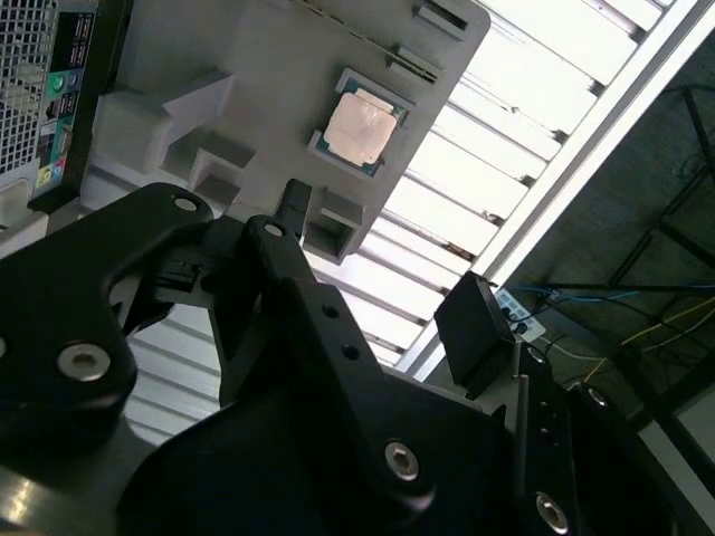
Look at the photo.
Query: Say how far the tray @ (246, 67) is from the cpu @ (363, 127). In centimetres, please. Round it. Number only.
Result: 9
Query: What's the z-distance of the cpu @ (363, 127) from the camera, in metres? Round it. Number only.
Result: 0.31
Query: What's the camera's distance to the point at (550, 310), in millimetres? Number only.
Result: 1363
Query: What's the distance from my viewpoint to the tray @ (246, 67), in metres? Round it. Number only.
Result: 0.31
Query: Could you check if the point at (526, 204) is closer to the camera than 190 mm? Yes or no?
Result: No
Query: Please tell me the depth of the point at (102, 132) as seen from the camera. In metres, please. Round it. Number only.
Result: 0.19
